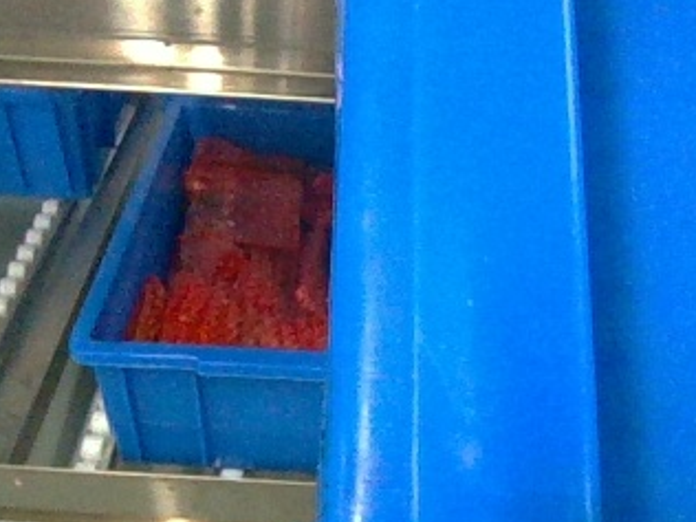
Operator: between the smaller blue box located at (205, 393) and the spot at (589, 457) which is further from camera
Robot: the smaller blue box located at (205, 393)
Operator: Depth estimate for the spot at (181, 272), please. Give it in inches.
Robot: roughly 37.4in
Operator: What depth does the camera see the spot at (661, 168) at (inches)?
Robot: roughly 9.9in
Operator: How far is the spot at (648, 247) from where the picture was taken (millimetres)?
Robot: roughly 243mm
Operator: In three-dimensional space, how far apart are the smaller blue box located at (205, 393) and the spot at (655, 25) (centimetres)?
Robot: roughly 60.2cm
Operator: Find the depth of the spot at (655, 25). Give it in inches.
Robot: roughly 10.7in
